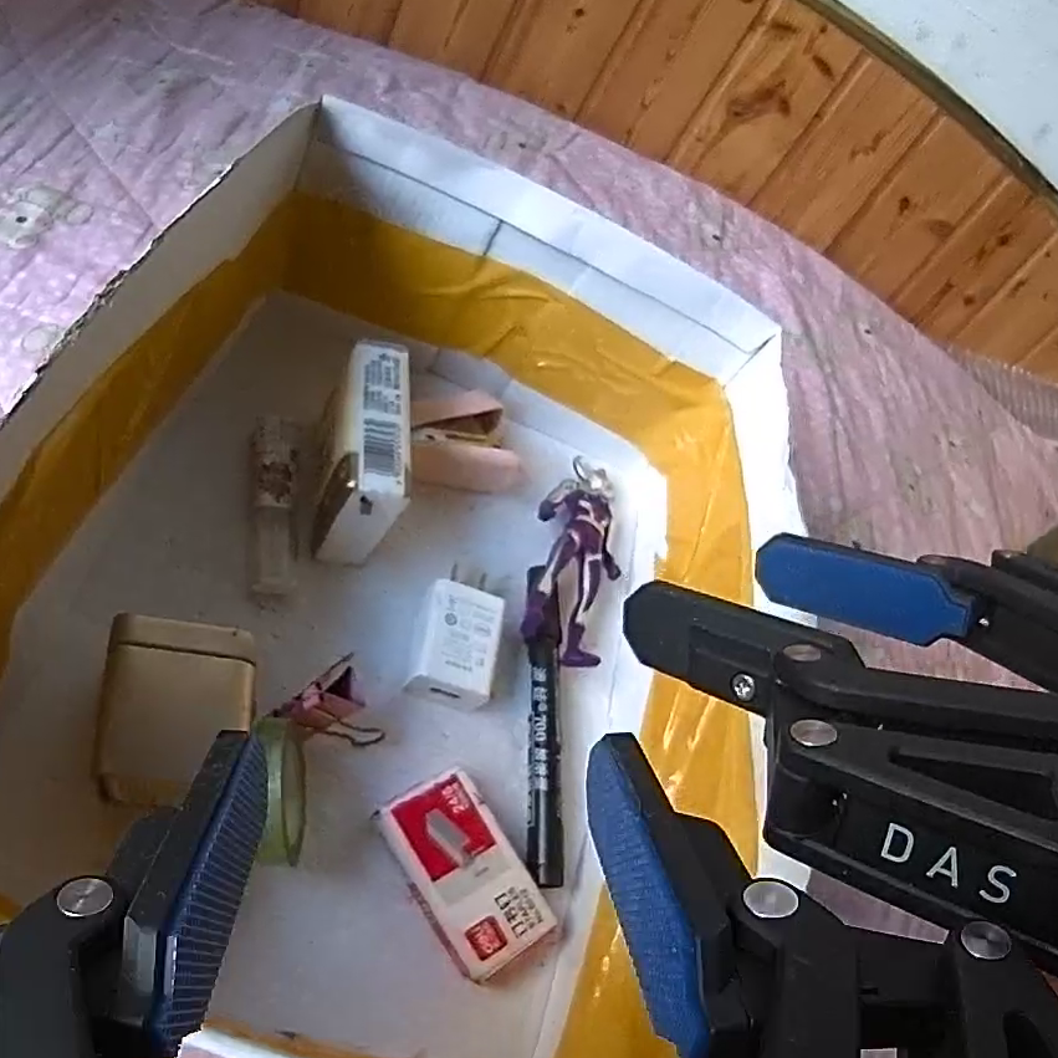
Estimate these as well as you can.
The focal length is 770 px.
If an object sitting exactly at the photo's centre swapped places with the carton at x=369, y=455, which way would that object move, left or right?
left

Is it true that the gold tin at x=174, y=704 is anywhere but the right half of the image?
yes

